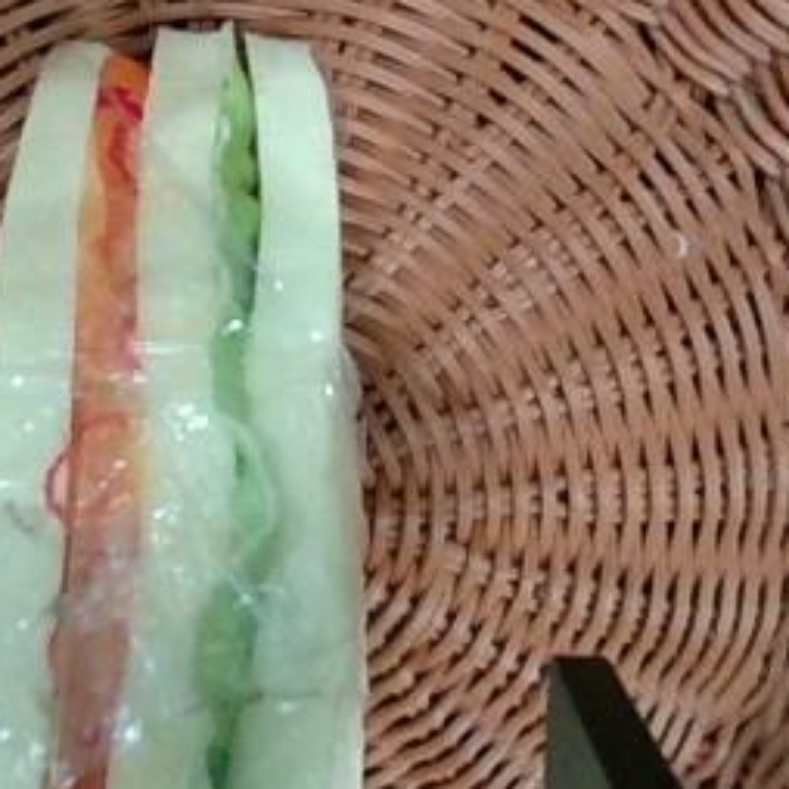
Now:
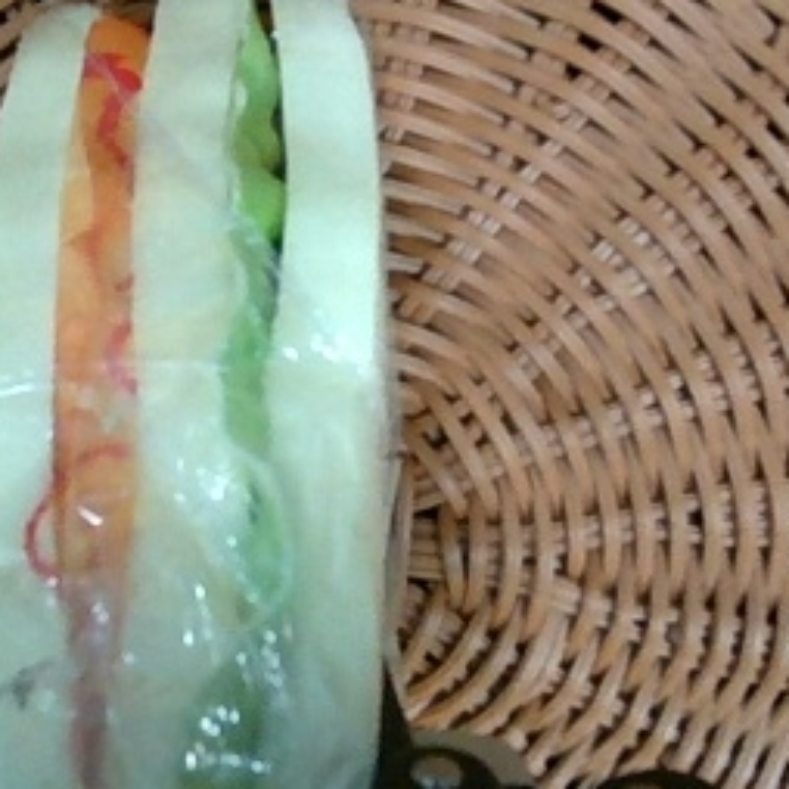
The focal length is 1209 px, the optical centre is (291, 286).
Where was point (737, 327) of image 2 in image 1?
[606, 340]
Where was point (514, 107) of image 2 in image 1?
[432, 146]
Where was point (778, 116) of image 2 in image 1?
[648, 168]
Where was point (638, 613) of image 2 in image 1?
[512, 574]
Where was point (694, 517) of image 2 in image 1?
[562, 495]
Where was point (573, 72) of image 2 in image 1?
[482, 121]
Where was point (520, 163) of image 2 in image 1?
[434, 193]
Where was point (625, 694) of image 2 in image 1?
[498, 642]
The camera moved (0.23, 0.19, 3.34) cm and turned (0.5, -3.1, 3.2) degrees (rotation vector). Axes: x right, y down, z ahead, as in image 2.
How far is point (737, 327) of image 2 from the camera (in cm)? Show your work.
Match in image 1: (606, 340)
Lens distortion: small
Without the rotation = (606, 340) rotated by (-0.5, 3.1, -3.2) degrees = (680, 332)
Shift in x = 680 - 737 = -57 px
Pixels from centre = 680 - 291 = 389 px
Depth = (focal length * move right - pixels from centre * move ahead) / shift = (1209 * 0.23 - 389 * 3.34) / (-57) = (278.07 - 1299.26) / (-57) = -1021.19 / (-57) = 17.9 cm
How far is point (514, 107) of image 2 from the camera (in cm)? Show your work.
Match in image 1: (432, 146)
Lens distortion: small
Without the rotation = (432, 146) rotated by (-0.5, 3.1, -3.2) degrees = (491, 146)
Shift in y = 146 - 107 = 39 px
Pixels from centre = 146 - 286 = -140 px
Depth = (focal length * move down - pixels from centre * move ahead) / shift = (1209 * 0.19 - (-140) * 3.34) / 39 = (229.71 - (-467.6)) / 39 = 697.31 / 39 = 17.9 cm
